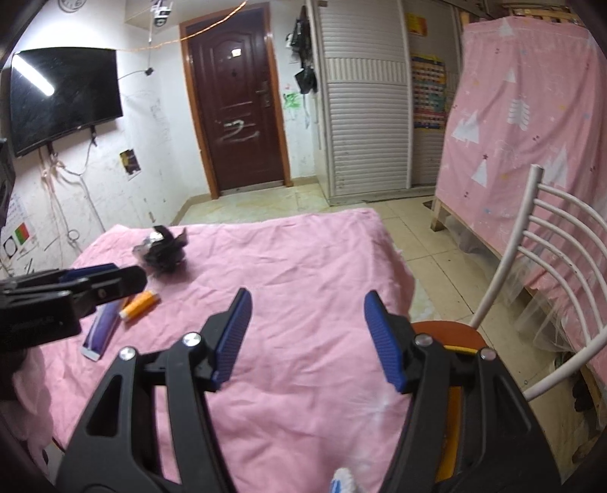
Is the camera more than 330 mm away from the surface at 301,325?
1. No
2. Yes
1.
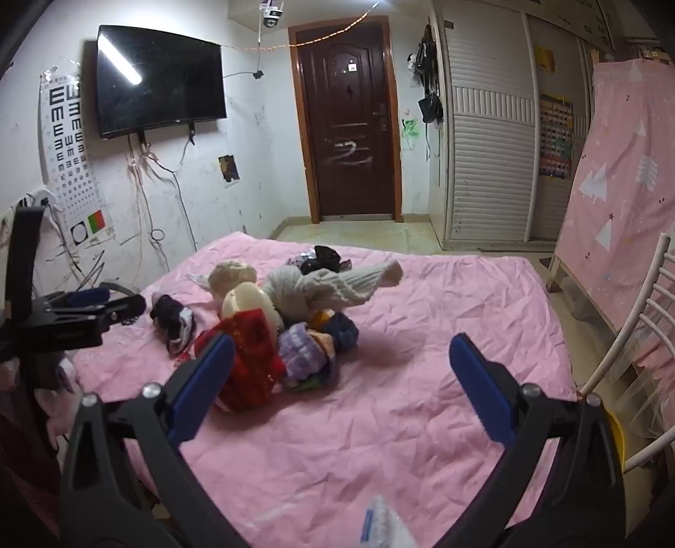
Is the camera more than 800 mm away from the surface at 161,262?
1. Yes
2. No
1.
